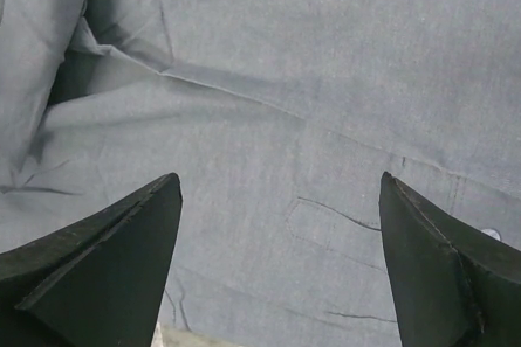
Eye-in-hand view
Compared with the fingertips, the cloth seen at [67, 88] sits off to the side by 176 mm to the left.
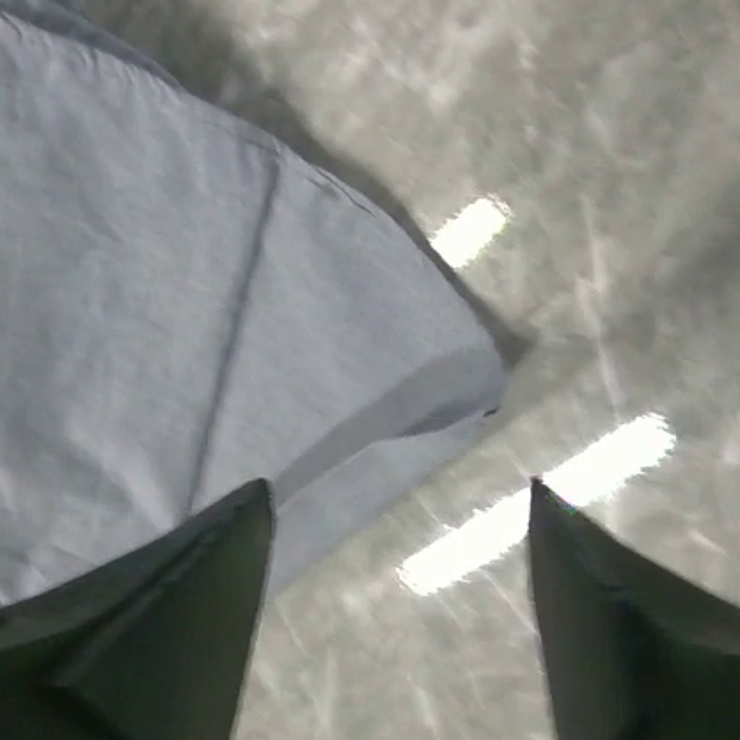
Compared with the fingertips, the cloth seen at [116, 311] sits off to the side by 111 mm to the left.
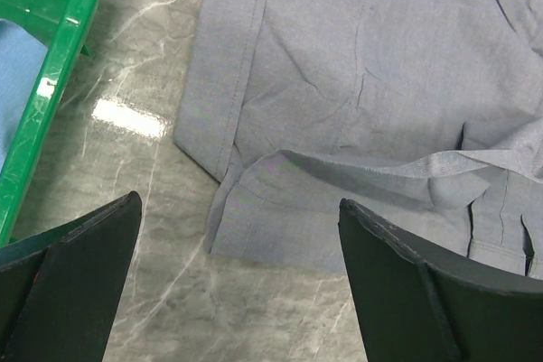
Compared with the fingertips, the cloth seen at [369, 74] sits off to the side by 100 mm to the right.
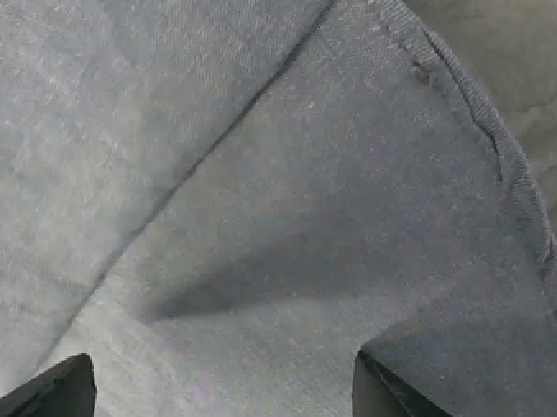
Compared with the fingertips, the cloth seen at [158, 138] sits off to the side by 12 mm to the left.
